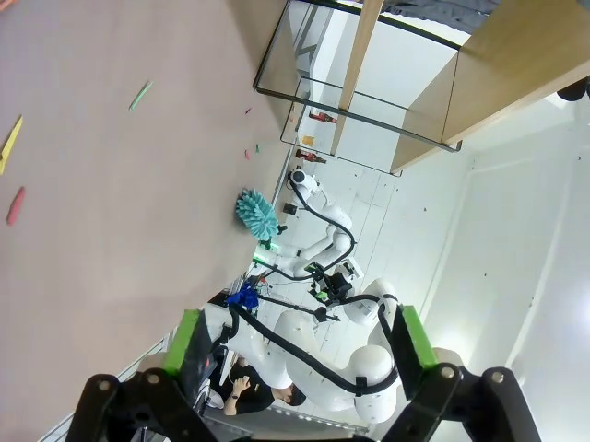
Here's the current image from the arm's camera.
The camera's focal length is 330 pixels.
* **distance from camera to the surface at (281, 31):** 54.9 cm.
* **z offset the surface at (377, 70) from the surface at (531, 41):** 187.4 cm.
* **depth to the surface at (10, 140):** 12.5 cm.
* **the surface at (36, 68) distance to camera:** 12.5 cm.
